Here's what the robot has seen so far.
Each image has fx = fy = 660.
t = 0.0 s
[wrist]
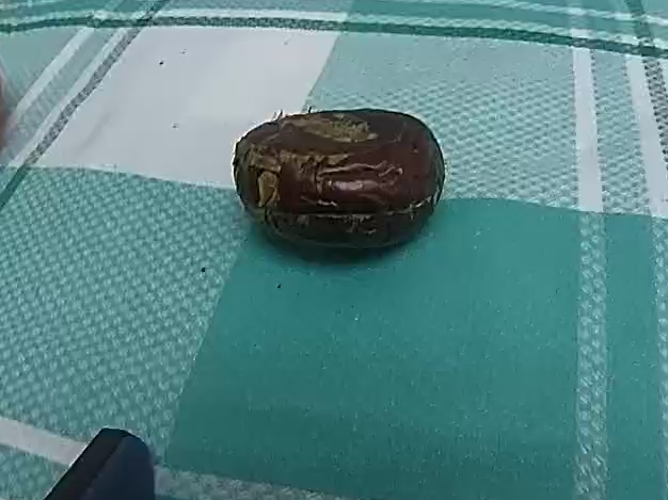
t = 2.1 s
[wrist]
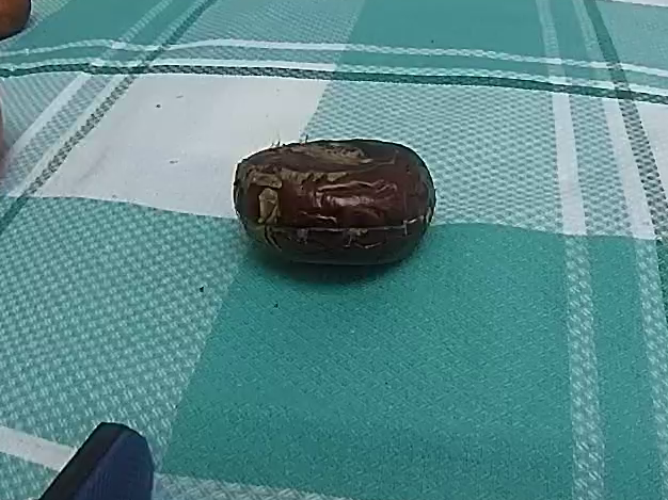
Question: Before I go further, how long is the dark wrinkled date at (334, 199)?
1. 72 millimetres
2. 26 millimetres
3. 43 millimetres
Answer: 3

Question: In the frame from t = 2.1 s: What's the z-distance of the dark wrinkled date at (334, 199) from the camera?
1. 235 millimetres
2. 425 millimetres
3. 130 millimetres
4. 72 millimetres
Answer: 3

